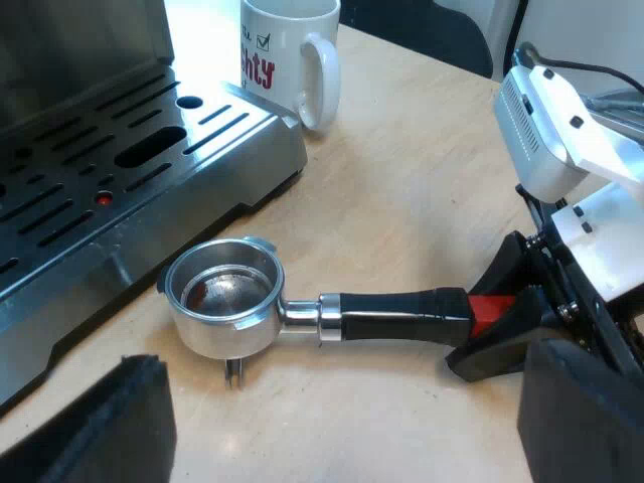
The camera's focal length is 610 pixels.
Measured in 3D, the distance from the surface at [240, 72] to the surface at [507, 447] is 38 centimetres.
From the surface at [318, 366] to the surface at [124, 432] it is 26 centimetres.
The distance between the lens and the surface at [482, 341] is 32 centimetres.
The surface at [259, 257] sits 33 centimetres from the camera.
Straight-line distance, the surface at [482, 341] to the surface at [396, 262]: 12 centimetres.
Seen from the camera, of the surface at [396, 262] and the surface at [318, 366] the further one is the surface at [396, 262].
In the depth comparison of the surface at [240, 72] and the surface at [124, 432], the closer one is the surface at [124, 432].
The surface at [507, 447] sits 33 centimetres from the camera.
